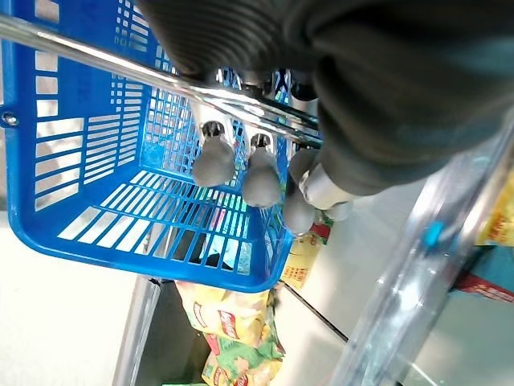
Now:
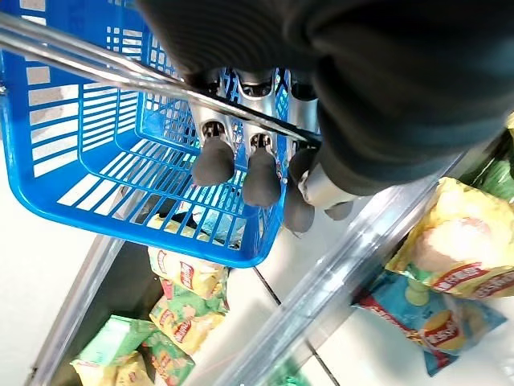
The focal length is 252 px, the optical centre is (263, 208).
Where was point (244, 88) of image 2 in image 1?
on the gripper
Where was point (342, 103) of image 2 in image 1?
on the gripper
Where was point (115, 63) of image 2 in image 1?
moved
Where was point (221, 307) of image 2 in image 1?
[275, 352]
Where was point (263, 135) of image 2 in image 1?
on the gripper
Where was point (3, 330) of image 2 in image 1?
out of view
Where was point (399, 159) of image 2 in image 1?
on the gripper
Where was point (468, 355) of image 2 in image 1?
out of view
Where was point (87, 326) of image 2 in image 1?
out of view
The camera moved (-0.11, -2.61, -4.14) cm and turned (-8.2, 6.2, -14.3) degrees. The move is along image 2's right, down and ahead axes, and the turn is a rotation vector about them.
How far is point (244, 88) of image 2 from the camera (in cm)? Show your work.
Same point in image 1: it moves with the camera, so can't triangulate
Depth ≈ 11.9 cm
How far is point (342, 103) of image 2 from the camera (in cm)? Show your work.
Same point in image 1: it moves with the camera, so can't triangulate
Depth ≈ 6.1 cm
